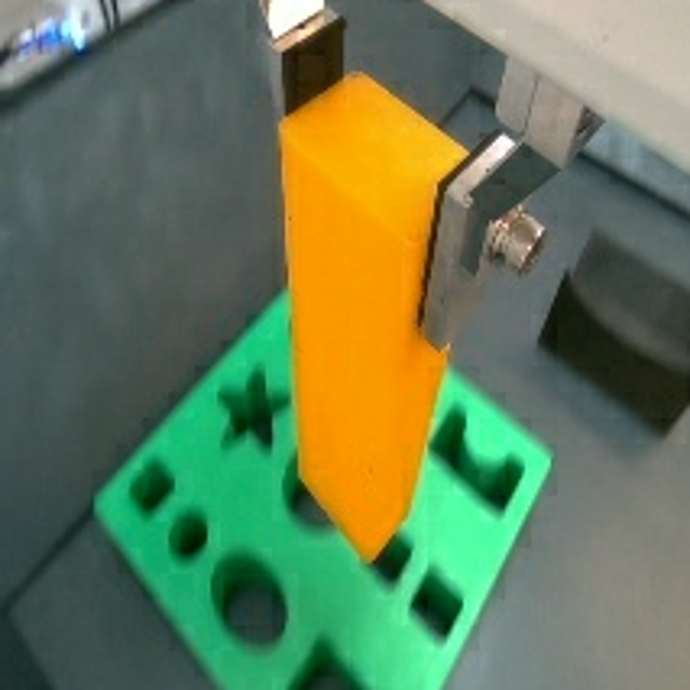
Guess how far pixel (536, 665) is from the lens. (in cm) 35 cm
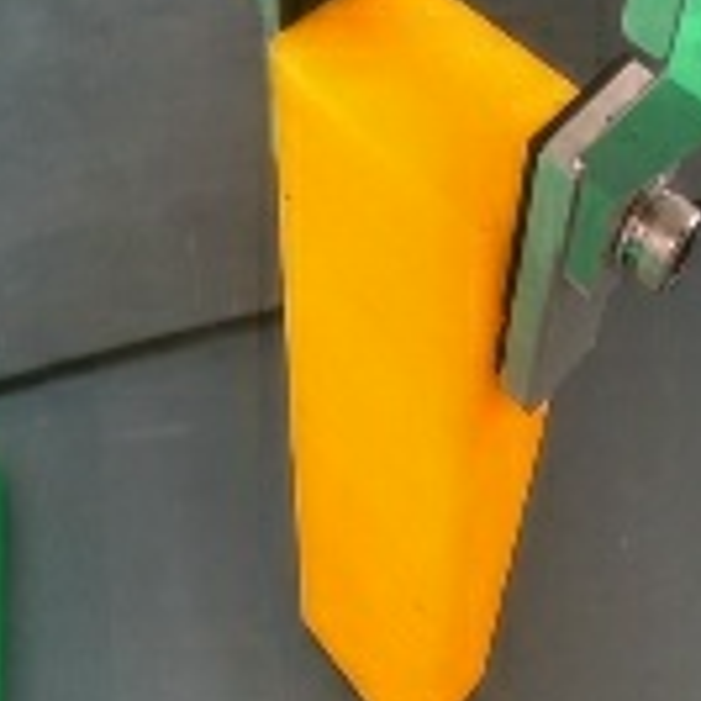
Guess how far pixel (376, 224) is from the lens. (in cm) 13 cm
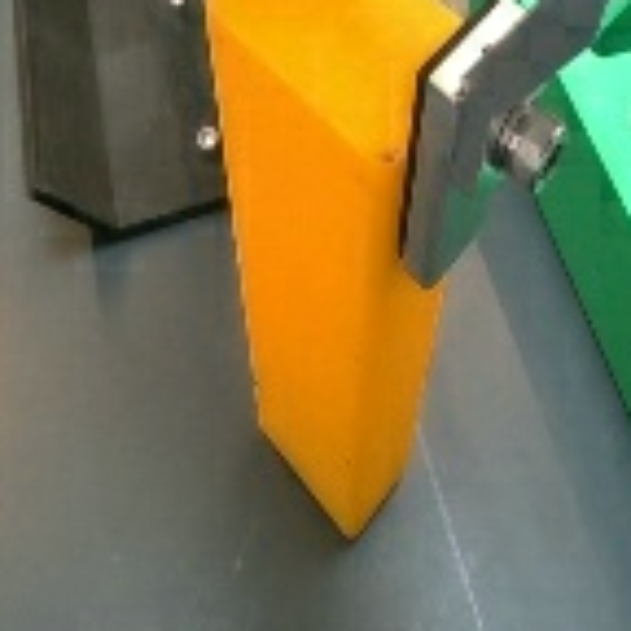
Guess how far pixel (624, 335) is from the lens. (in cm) 26 cm
